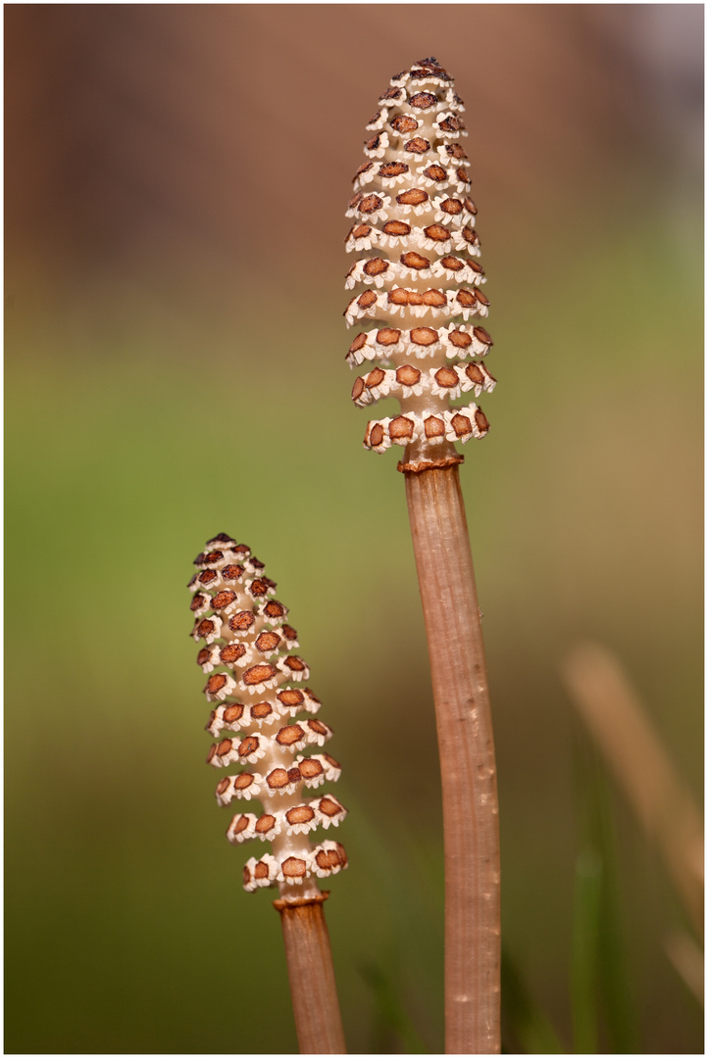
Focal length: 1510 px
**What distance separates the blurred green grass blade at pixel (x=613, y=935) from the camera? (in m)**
0.14

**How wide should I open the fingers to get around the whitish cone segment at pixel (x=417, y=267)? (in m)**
0.01

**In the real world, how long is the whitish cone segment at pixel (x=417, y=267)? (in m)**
0.03

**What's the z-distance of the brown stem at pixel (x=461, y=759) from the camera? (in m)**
0.11

